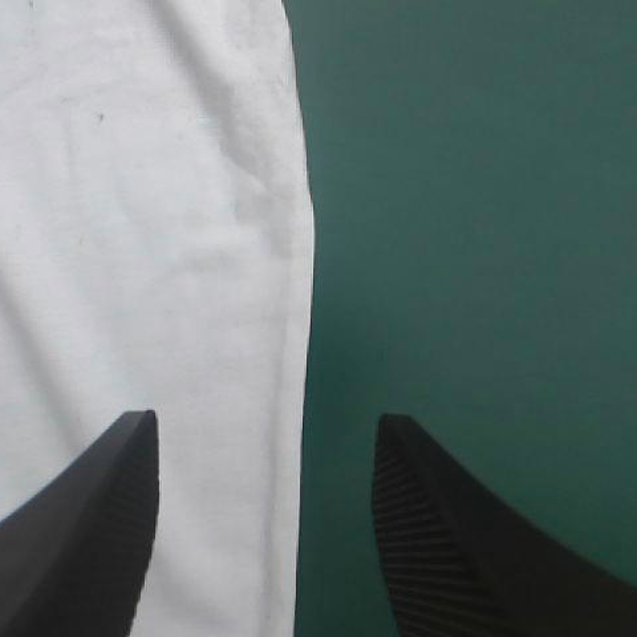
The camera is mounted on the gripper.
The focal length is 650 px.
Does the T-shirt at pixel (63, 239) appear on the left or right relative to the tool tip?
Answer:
Looks like left.
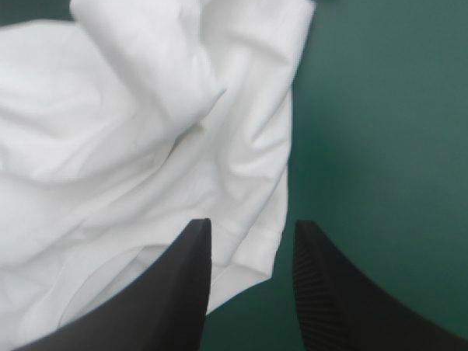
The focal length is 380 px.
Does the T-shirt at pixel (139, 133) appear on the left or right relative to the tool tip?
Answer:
Looks like left.
